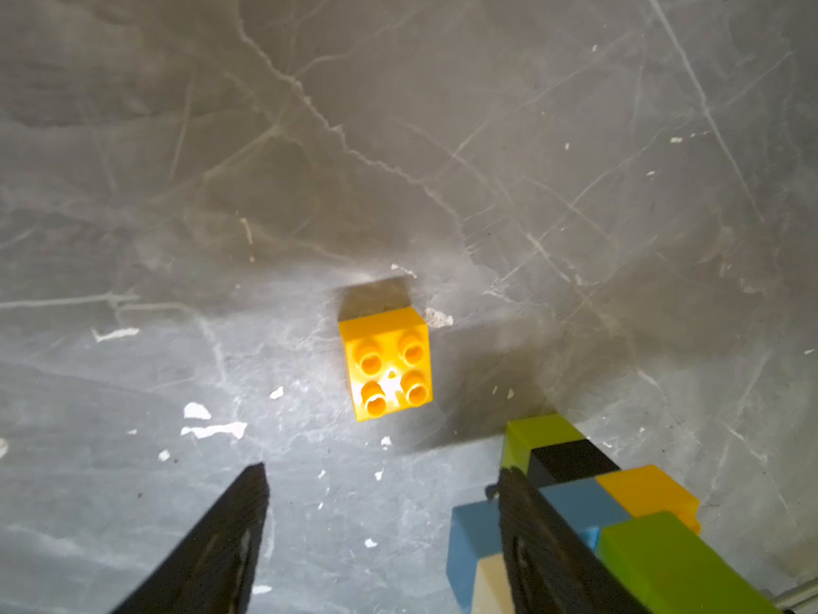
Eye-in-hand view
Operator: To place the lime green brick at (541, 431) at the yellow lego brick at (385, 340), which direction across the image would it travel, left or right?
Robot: left
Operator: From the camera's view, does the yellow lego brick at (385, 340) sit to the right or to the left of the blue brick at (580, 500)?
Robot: left
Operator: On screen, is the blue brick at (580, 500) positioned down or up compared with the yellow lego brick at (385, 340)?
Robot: down
